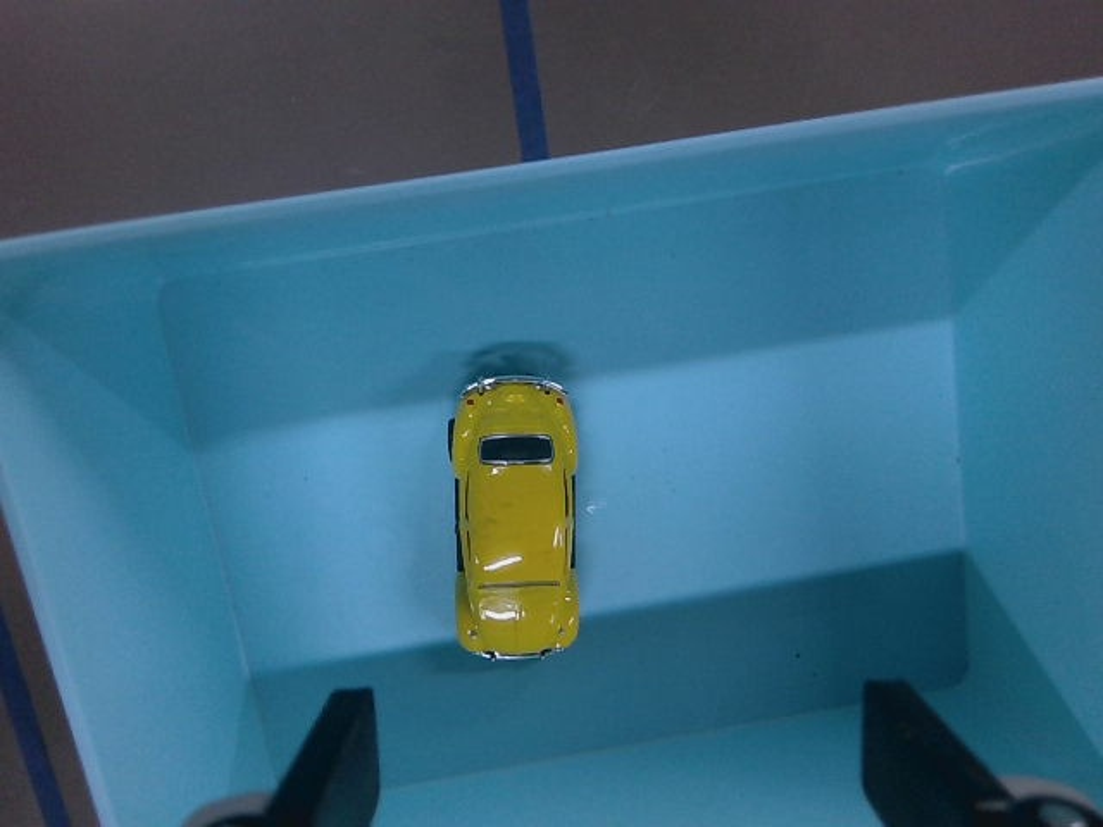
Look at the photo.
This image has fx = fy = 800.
<question>What would you say the width of the car @ (510, 431) is?</question>
<answer>4.3 centimetres</answer>
<question>The length of the car @ (510, 431) is what?</question>
<answer>10.2 centimetres</answer>
